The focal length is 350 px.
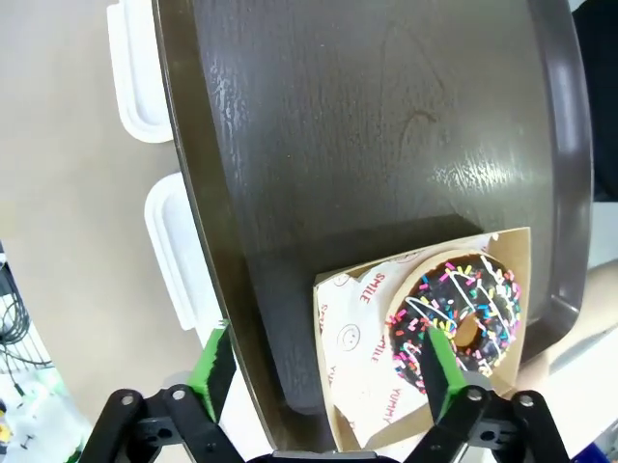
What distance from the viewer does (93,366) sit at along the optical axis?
16.37 inches

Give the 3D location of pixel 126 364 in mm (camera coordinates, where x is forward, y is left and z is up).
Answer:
(424, 258, -174)

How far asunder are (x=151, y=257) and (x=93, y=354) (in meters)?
0.183

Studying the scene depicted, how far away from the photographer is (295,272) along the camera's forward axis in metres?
0.201

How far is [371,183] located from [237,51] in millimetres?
107

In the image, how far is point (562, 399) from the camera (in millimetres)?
728

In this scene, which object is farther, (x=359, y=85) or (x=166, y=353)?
(x=166, y=353)

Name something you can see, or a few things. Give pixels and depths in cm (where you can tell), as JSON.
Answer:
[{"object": "sprinkled donut", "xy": [454, 313]}, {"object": "card tray", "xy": [353, 333]}, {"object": "brown serving tray", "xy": [367, 145], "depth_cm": 19.6}]

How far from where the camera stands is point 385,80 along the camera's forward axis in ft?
0.621

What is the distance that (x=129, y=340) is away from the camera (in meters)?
0.417

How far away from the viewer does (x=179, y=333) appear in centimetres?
42.7

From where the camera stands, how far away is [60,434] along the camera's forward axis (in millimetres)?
489

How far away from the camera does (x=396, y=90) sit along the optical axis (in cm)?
19.2

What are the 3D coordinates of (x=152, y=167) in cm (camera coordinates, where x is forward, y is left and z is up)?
(37.0, 18.2, 8.4)

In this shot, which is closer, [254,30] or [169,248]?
[254,30]

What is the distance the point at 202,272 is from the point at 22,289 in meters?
0.278

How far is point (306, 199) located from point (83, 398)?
50.0 centimetres
